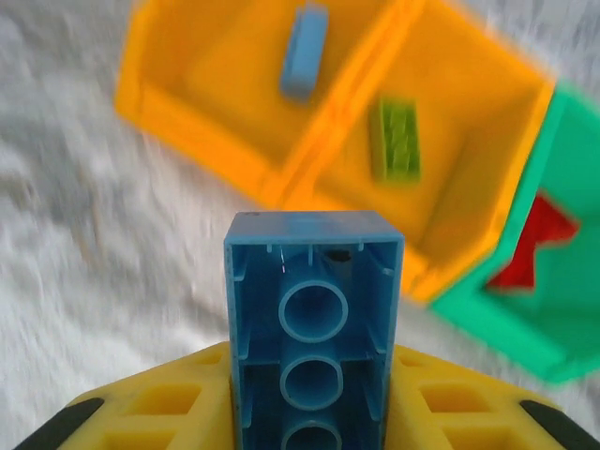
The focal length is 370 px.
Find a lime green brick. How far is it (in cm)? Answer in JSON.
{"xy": [394, 138], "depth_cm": 28.0}
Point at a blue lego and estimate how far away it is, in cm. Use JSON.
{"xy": [315, 318], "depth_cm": 8.3}
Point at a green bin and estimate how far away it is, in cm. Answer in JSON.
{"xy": [562, 309], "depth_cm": 28.6}
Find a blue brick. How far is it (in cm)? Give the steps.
Position in the image: (304, 52)
Edge pixels: (287, 48), (322, 56)
Span in pixels = √((322 − 287)² + (56 − 48)²) = 36 px
Real span ≈ 2.6 cm
Depth = focal length × real span / span in pixels = 370 × 2.6 / 36 = 26.7 cm
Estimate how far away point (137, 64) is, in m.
0.209
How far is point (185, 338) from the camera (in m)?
0.241
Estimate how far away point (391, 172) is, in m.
0.275
